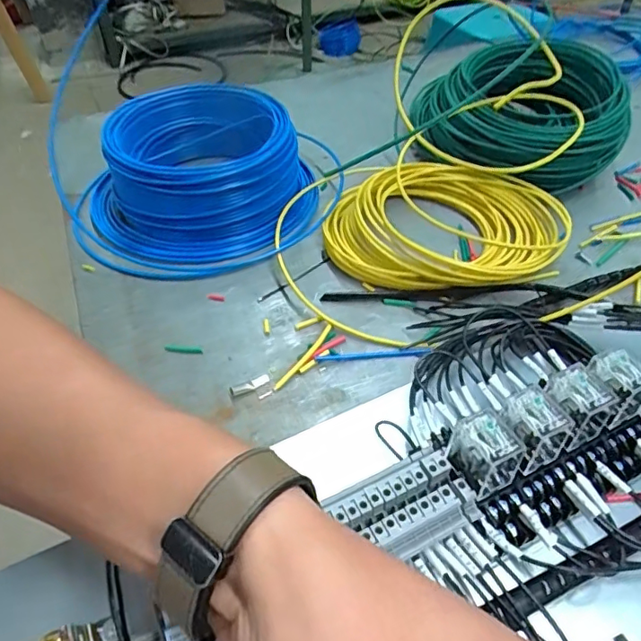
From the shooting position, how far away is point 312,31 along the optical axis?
2.519m

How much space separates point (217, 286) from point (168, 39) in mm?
2438

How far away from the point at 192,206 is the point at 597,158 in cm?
38.6

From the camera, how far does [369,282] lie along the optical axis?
17.39 inches

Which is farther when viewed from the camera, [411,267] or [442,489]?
[411,267]

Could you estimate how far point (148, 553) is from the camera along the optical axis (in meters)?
0.195

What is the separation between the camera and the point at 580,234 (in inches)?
19.43

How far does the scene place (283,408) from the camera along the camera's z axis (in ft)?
1.192

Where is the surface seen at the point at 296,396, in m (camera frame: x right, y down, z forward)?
(-0.016, 0.052, 0.371)

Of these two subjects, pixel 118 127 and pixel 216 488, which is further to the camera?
pixel 118 127

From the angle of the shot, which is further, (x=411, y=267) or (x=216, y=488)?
(x=411, y=267)

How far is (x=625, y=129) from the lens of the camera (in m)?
0.519

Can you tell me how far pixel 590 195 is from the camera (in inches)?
21.09

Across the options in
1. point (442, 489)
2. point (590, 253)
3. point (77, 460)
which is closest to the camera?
point (77, 460)

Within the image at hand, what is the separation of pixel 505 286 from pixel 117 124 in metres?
0.381

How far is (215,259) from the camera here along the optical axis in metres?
0.480

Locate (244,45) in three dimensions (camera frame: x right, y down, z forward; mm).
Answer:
(-353, -1281, 2514)

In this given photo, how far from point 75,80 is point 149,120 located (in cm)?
203.9

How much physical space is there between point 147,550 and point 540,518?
0.638ft

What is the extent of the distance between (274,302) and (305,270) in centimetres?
4.8

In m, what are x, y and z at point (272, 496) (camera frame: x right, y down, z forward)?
(-0.016, 0.058, 0.177)

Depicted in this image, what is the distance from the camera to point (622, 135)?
52.1 cm

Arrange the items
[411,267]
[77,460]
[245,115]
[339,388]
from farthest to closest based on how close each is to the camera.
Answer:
[245,115] → [411,267] → [339,388] → [77,460]
